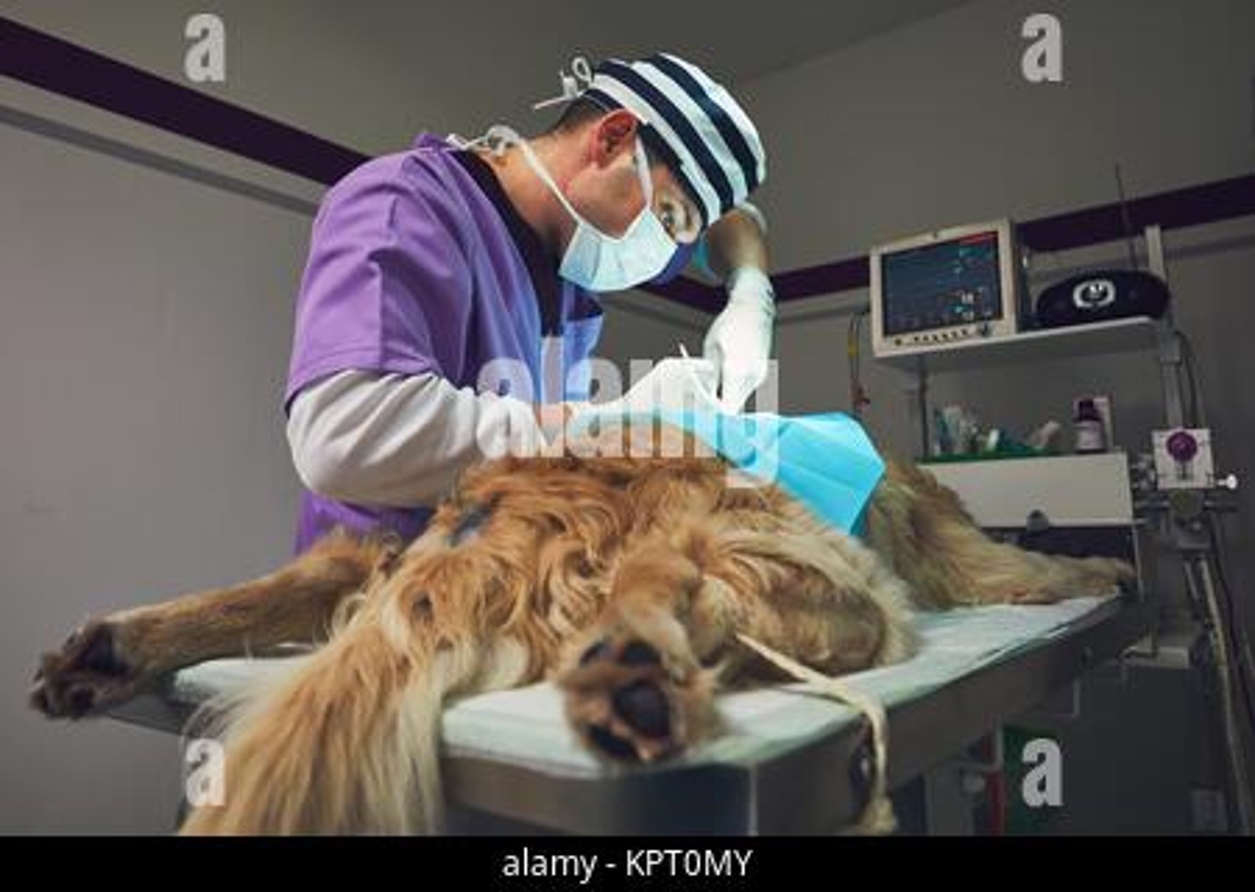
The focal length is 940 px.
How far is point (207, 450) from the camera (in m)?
1.56
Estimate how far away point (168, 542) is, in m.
1.50
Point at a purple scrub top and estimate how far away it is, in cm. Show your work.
Pixel: (430, 302)
Endpoints: (358, 531), (469, 157)
Size in the image = sqrt((469 - 358)**2 + (531 - 157)**2) = 390 px
True size ~ 38.8 cm
Distance = focal length * true size / size in the image = 940 * 38.8 / 390 = 93.5 cm
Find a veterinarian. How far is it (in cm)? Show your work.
Pixel: (514, 285)
Endpoints: (291, 447), (748, 124)
Size in the image = sqrt((748 - 291)**2 + (447 - 124)**2) = 560 px
True size ~ 61.4 cm
Distance = focal length * true size / size in the image = 940 * 61.4 / 560 = 103.1 cm
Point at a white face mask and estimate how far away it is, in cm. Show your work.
Pixel: (595, 243)
Endpoints: (492, 129), (653, 277)
Size in the image = sqrt((653 - 492)**2 + (277 - 129)**2) = 219 px
True size ~ 27.4 cm
Distance = focal length * true size / size in the image = 940 * 27.4 / 219 = 117.6 cm
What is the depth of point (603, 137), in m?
1.09
